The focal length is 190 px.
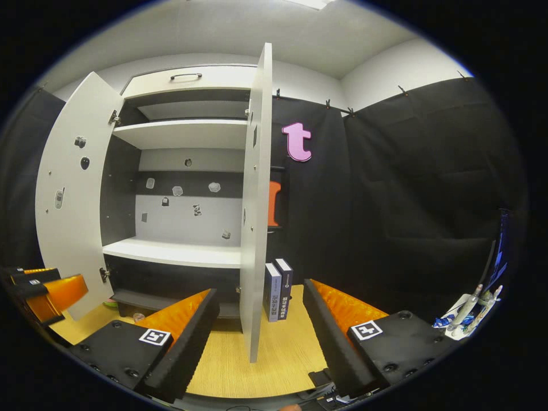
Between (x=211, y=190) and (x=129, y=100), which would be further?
(x=211, y=190)

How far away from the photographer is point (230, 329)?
560mm

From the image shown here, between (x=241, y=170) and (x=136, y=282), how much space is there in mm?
774

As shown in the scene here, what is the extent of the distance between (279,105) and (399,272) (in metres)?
1.508

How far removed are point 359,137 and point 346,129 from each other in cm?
16.2

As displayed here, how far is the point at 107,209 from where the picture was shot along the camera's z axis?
17.44 inches

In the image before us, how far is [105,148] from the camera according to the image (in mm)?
384

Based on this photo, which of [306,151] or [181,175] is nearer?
[181,175]

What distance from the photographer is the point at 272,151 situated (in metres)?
1.100

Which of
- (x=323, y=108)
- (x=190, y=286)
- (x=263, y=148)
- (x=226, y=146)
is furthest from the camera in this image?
(x=323, y=108)

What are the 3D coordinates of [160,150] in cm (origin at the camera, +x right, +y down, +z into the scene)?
(-53.8, -31.0, 72.5)

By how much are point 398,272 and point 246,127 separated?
1198mm

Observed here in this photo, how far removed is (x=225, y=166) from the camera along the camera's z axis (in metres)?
0.818

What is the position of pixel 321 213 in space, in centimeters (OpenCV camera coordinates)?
(31.5, 6.0, 117.7)

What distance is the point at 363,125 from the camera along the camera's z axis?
1211 millimetres

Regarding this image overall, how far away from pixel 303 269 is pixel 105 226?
3.710 ft

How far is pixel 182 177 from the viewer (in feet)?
2.506

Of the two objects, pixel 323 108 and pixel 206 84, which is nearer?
pixel 206 84

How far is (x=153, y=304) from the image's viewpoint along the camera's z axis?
46.2 cm

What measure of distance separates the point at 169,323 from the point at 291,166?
1.126 metres

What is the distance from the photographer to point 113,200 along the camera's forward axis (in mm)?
488

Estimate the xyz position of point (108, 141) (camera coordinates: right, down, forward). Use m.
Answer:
(-0.555, -0.261, 0.394)

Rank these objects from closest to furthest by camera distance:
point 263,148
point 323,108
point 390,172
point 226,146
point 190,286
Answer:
point 263,148
point 190,286
point 226,146
point 390,172
point 323,108
